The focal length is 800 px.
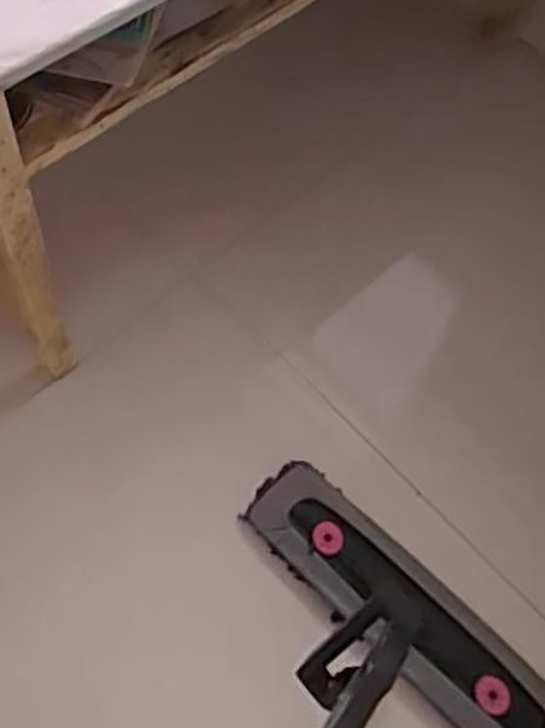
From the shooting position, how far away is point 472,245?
1.938 m

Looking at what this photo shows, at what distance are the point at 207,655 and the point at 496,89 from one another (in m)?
1.258

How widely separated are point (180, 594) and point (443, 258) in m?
1.150

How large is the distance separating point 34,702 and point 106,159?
4.876 feet

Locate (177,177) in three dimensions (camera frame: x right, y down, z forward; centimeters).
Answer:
(-26.0, -51.2, 213.0)

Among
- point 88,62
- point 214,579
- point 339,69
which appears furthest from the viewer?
point 339,69

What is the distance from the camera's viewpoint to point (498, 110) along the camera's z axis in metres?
1.744

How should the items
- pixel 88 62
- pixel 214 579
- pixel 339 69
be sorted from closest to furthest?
1. pixel 88 62
2. pixel 214 579
3. pixel 339 69

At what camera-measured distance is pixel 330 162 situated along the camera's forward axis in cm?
200.8

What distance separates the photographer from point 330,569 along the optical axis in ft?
3.750

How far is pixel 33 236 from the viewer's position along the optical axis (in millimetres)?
874

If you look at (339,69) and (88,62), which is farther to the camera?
(339,69)

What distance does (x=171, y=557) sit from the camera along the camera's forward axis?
1.151 m

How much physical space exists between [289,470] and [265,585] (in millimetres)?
154

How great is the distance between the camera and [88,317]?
4.218 ft

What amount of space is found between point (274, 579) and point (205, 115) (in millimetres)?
1317

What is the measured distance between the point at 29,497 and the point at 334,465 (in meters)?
0.437

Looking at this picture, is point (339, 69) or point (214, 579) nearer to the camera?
point (214, 579)

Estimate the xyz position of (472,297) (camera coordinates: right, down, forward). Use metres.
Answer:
(0.455, -0.172, 1.968)

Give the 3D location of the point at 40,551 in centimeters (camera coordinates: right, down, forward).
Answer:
(-32.4, 25.0, 113.7)

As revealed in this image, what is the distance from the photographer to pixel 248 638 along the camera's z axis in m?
1.102

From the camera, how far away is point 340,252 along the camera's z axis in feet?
6.845
